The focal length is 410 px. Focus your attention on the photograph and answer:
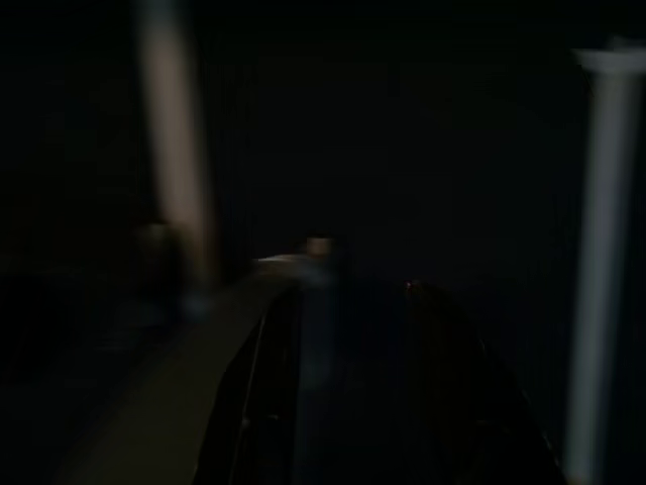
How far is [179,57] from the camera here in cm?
61.8

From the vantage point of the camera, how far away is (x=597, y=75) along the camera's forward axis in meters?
0.59

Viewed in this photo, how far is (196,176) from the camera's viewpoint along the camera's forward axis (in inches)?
25.55

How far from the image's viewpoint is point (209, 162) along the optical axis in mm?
645

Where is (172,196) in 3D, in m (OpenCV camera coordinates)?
(-0.244, -0.064, 0.657)

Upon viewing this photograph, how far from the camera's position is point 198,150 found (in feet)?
2.11

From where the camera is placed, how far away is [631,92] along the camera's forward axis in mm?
592

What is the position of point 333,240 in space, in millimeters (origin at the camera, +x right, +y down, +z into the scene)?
(17, 7, 643)

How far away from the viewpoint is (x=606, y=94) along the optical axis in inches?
23.30

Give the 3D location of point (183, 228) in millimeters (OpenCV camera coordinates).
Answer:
(-228, -12, 663)

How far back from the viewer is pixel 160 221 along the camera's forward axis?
66.2 centimetres

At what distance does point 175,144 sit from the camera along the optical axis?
643mm
